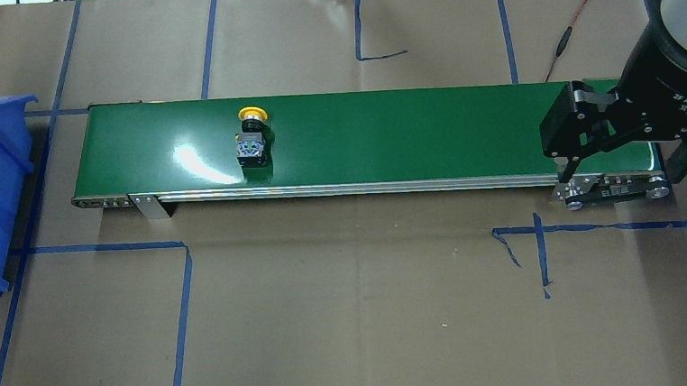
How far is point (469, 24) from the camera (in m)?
1.03
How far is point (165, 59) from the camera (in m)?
1.04
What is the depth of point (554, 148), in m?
0.48
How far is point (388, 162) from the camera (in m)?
0.85
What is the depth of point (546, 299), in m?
0.83
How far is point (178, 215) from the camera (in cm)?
91.4
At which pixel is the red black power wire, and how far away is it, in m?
(563, 41), 1.001 m
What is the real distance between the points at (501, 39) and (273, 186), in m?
0.46
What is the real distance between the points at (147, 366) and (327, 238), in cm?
29.6
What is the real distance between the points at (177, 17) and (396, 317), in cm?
65.2
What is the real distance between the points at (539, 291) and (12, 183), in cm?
75.9
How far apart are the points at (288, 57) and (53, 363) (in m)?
0.58
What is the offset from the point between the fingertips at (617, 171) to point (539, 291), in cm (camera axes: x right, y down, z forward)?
2.6, 12.3, 30.2
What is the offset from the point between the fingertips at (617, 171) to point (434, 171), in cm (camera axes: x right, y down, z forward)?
-11.3, -3.6, 30.6
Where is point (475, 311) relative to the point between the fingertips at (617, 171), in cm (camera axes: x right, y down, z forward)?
-6.0, 14.9, 29.8
